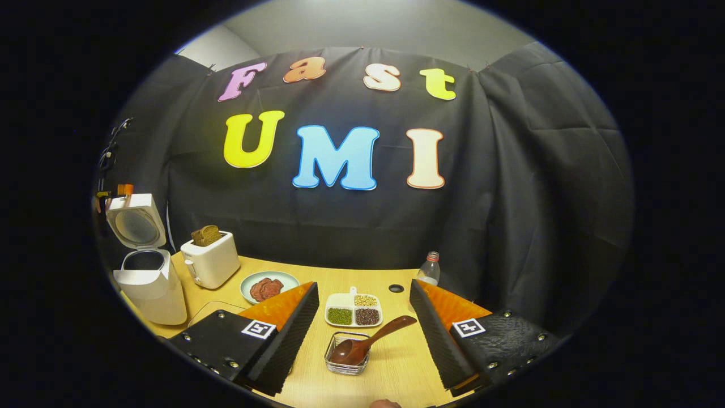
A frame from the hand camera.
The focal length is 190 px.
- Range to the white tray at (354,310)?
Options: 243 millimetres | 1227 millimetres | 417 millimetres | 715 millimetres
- 417 millimetres
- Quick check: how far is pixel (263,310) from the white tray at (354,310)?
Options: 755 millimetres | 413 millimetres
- 413 millimetres
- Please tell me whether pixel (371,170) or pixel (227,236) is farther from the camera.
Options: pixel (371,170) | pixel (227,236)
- pixel (371,170)
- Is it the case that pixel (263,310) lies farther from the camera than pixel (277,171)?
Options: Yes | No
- No
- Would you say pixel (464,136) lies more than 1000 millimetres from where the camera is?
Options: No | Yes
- No
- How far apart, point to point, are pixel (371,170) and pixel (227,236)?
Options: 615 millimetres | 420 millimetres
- 615 millimetres
